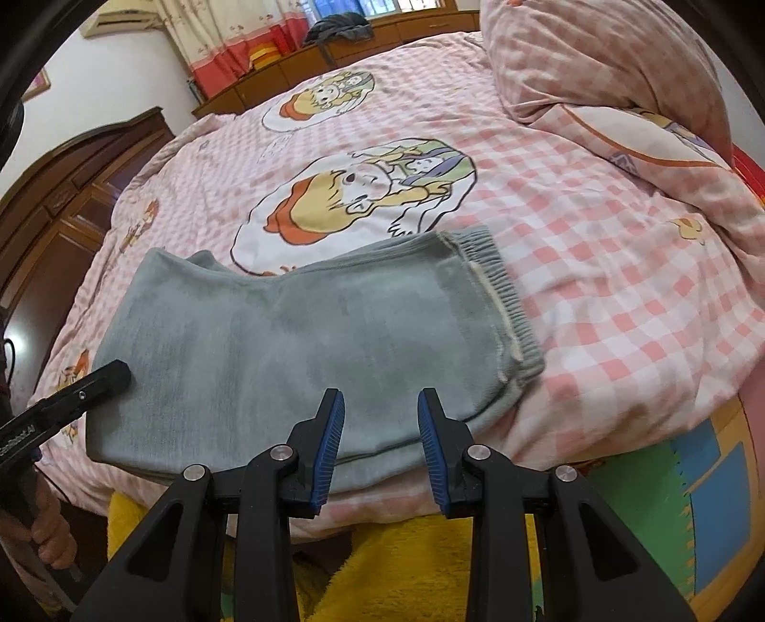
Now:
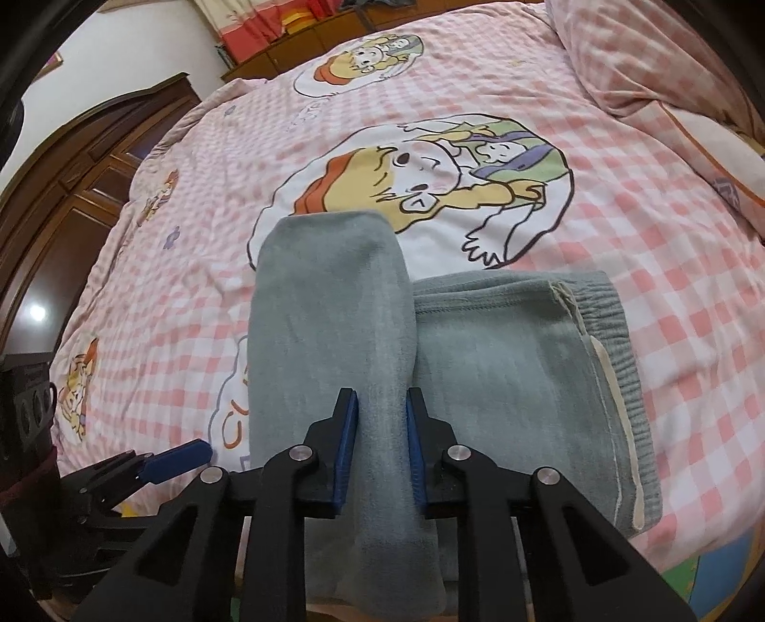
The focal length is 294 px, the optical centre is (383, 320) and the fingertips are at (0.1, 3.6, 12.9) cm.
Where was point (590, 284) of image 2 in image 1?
[471, 232]
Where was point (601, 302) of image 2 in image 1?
[478, 241]
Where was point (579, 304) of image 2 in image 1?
[462, 244]
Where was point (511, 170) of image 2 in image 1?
[430, 176]
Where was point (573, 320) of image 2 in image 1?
[456, 254]
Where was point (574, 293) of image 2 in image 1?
[458, 238]
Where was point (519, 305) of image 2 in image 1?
[420, 252]
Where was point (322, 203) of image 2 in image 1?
[289, 215]
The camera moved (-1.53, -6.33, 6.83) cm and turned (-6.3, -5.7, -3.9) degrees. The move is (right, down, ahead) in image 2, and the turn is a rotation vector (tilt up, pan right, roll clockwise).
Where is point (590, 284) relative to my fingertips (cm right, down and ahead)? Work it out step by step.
In image 1: (471, 232)
Lens distortion: significant, but it mostly cancels in the depth
Corrected for the turn = (471, 232) rotated by (6.3, 5.7, 3.9) degrees = (516, 199)
Disparity in y = 199 - 284 = -85 px
Pixels from centre = 199 - 320 = -121 px
Depth = (focal length * move down - pixels from centre * move ahead) / disparity = (294 * (-6.33) - (-121) * 6.83) / (-85) = (-1861.02 - (-826.43)) / (-85) = -1034.59 / (-85) = 12.2 cm
Right of the camera ~ 10.6 cm
Down from the camera ~ -1.8 cm
Offset = (right, down, depth) - fingertips = (10.6, -1.8, 12.2) - (0.1, 3.6, 12.9) = (10.5, -5.4, -0.7) cm
Between the fingers? no
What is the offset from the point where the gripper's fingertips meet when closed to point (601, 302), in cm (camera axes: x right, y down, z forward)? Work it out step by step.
In image 1: (478, 241)
Lens distortion: significant, but it mostly cancels in the depth
Corrected for the turn = (478, 241) rotated by (6.3, 5.7, 3.9) degrees = (523, 209)
Disparity in y = 209 - 302 = -93 px
Pixels from centre = 209 - 320 = -111 px
Depth = (focal length * move down - pixels from centre * move ahead) / disparity = (294 * (-6.33) - (-111) * 6.83) / (-93) = (-1861.02 - (-758.13)) / (-93) = -1102.89 / (-93) = 11.9 cm
Right of the camera ~ 11.0 cm
Down from the camera ~ -0.9 cm
Offset = (right, down, depth) - fingertips = (11.0, -0.9, 11.9) - (0.1, 3.6, 12.9) = (10.9, -4.5, -1.0) cm
Between the fingers? no
